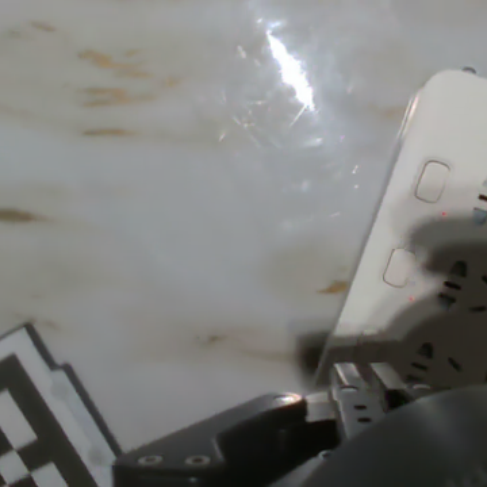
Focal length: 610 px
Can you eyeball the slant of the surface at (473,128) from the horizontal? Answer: approx. 2°
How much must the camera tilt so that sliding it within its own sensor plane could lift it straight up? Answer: approx. 77°
